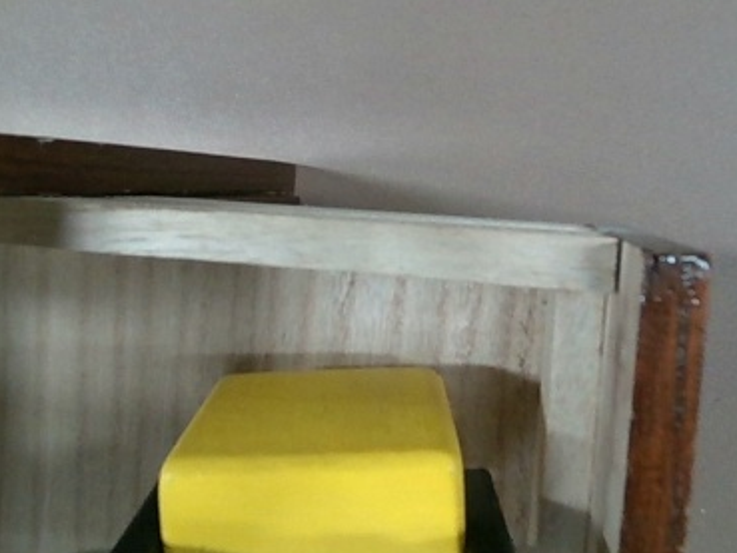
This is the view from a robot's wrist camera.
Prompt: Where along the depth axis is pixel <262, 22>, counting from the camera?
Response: approx. 0.325 m

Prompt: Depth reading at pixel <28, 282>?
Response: approx. 0.172 m

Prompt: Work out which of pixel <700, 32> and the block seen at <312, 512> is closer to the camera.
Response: the block seen at <312, 512>

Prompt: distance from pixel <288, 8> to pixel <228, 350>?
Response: approx. 0.197 m

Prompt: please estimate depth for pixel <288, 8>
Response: approx. 0.322 m

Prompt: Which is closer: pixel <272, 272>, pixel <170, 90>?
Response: pixel <272, 272>

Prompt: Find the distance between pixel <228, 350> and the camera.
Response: approx. 0.173 m

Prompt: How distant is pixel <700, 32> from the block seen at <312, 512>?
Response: approx. 0.241 m

